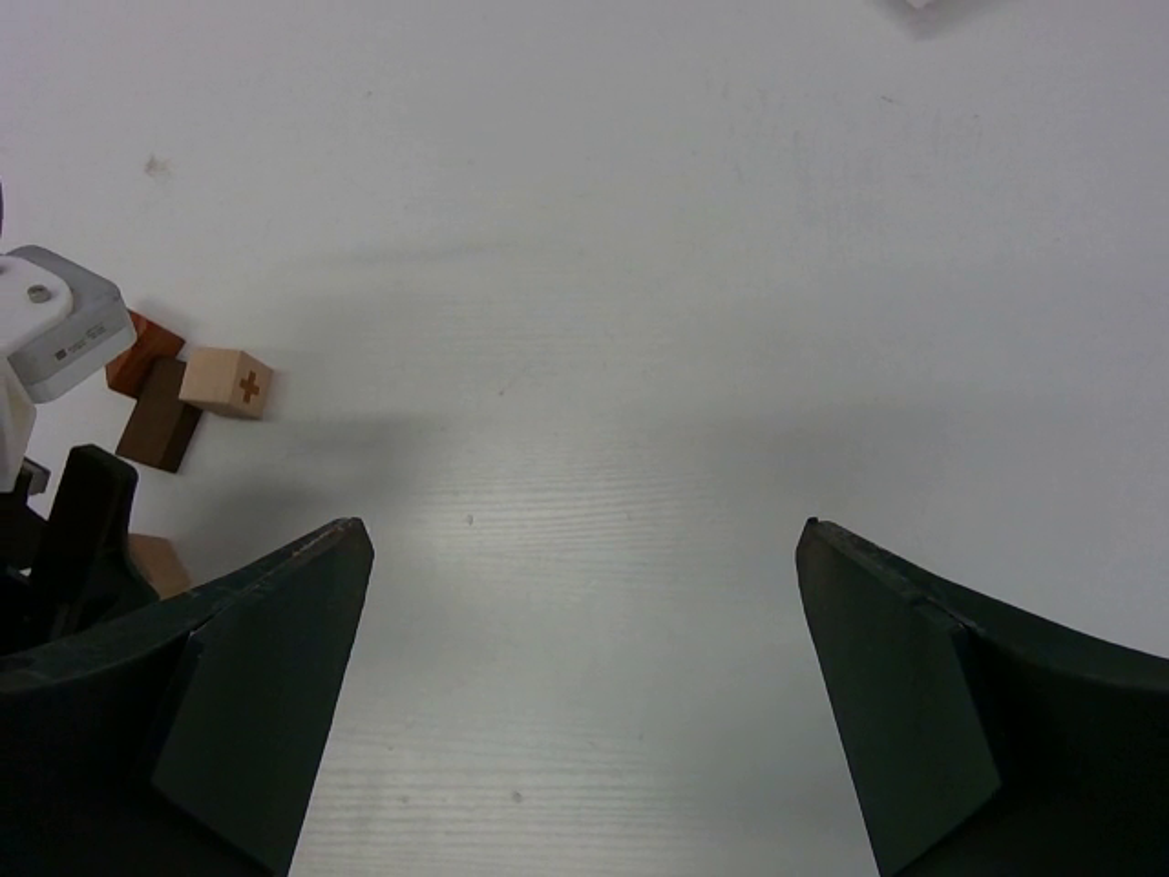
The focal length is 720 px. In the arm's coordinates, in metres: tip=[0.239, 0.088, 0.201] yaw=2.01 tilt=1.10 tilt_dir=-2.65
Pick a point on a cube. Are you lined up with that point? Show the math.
Cube: at (229, 382)
Where the gripper would land if lowered vertically: (635, 581)
Error right in the picture ~ -0.203 m
Error up in the picture ~ 0.099 m
Picture right, in the arm's axes = (cos(yaw), sin(yaw)) = (cos(2.01), sin(2.01)) = (-0.425, 0.905)
Picture up, in the arm's axes = (-sin(yaw), cos(yaw)) = (-0.905, -0.425)
Move = error right * picture right + error up * picture up = -0.203 * (-0.425, 0.905) + 0.099 * (-0.905, -0.425) = (-0.003, -0.226) m
New position = tip + move = (0.239, 0.088) + (-0.003, -0.226) = (0.236, -0.138) m
Length of the move = sqrt((-0.003)**2 + (-0.226)**2) = 0.226 m
Lined up (within 0.02 m)? 0.226 >= 0.02, so no
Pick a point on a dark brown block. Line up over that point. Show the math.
Dark brown block: at (159, 428)
Where the gripper would land if lowered vertically: (635, 581)
Error right in the picture ~ -0.251 m
Error up in the picture ~ 0.080 m
Picture right, in the arm's axes = (cos(yaw), sin(yaw)) = (cos(2.01), sin(2.01)) = (-0.425, 0.905)
Picture up, in the arm's axes = (-sin(yaw), cos(yaw)) = (-0.905, -0.425)
Move = error right * picture right + error up * picture up = -0.251 * (-0.425, 0.905) + 0.080 * (-0.905, -0.425) = (0.034, -0.261) m
New position = tip + move = (0.239, 0.088) + (0.034, -0.261) = (0.273, -0.173) m
Length of the move = sqrt(0.034**2 + (-0.261)**2) = 0.263 m
Already lined up (within 0.02 m)? 0.263 >= 0.02, so no
